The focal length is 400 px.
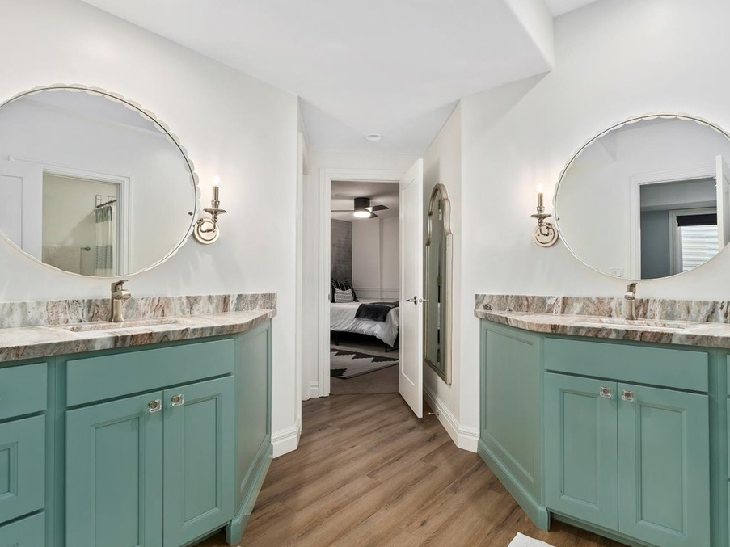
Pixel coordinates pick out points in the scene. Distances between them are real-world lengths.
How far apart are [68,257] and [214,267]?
657 mm

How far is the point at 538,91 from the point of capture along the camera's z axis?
2.35 meters

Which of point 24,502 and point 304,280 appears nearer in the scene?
point 24,502

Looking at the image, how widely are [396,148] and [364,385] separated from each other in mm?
2396

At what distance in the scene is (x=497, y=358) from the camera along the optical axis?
2.28 metres

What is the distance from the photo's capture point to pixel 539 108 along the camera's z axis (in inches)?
92.1

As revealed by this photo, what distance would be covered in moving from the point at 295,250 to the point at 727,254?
2.32 meters

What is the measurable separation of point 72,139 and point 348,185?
4093mm

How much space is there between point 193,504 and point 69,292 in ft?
3.42

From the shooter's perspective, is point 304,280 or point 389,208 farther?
point 389,208

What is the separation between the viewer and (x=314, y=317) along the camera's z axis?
381cm

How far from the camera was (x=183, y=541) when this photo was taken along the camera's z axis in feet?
5.10

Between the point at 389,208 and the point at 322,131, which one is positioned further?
the point at 389,208

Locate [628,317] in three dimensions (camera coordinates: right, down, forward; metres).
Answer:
(1.33, 0.22, 1.95)

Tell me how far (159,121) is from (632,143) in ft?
7.93

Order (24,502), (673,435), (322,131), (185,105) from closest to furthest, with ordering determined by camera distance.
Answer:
(24,502)
(673,435)
(185,105)
(322,131)

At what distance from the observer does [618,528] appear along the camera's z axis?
1583 millimetres

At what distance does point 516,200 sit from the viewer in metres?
2.43

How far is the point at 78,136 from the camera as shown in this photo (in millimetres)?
1826

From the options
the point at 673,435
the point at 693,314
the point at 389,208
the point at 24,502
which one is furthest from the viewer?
the point at 389,208

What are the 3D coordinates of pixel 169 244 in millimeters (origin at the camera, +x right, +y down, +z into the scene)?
(-989, -148, 2076)

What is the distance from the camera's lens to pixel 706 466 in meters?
1.41

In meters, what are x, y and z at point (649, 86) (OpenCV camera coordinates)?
(1.46, -0.96, 1.98)
